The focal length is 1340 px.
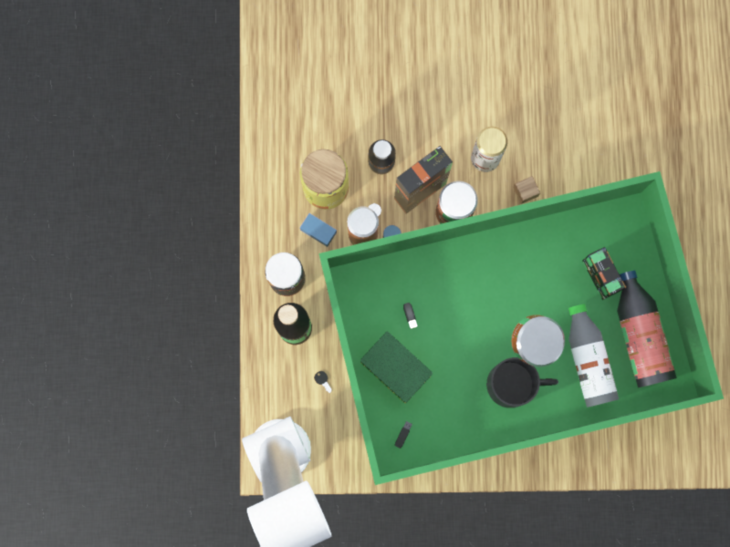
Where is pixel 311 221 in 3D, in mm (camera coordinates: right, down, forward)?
(-94, -93, 2366)

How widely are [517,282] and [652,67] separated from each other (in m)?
0.469

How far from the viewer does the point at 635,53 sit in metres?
2.436

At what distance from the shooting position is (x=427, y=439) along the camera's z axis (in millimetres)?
2338

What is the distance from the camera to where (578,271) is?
7.803 ft

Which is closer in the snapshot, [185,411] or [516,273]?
[516,273]

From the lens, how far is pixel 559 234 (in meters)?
2.387

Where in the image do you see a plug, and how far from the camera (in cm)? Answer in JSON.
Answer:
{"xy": [410, 314], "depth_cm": 235.9}

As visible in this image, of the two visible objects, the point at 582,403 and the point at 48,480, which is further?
the point at 48,480

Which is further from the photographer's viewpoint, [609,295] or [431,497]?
[431,497]

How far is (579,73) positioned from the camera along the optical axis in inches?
95.71

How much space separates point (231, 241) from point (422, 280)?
97.3 centimetres

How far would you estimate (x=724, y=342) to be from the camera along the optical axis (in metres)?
2.364

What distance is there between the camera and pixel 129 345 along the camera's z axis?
10.537 feet

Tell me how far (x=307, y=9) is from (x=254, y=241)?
17.32 inches

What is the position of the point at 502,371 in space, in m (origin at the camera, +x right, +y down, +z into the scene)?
(0.242, 0.173, 2.350)

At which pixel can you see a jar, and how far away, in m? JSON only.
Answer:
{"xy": [285, 273], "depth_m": 2.269}

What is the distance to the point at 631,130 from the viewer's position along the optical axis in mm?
2416

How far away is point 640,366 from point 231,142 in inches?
53.34
